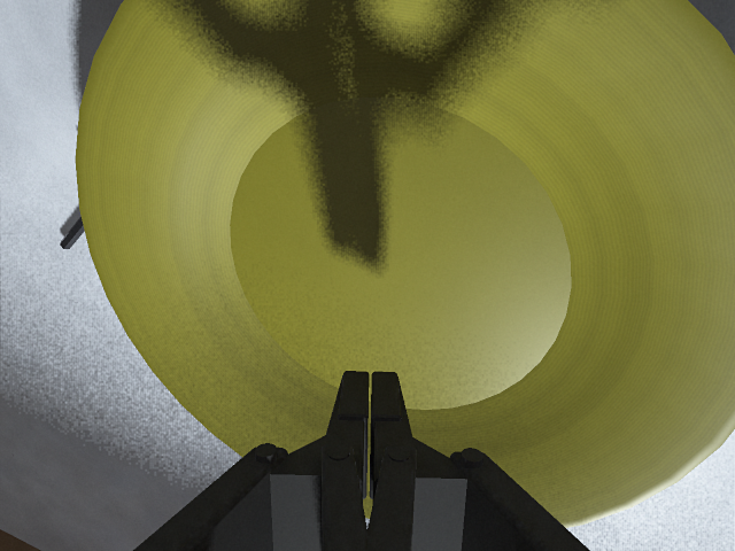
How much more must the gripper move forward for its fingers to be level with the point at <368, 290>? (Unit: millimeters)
28 millimeters more.
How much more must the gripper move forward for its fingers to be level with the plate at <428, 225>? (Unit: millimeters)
15 millimeters more.
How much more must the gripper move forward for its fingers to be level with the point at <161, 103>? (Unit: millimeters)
18 millimeters more.
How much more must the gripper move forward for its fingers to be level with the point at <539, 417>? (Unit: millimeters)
15 millimeters more.
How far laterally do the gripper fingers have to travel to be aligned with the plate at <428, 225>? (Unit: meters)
Should be 0.017 meters to the right.
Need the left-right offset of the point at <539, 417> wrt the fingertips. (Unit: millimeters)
Close to 56 millimeters to the right.
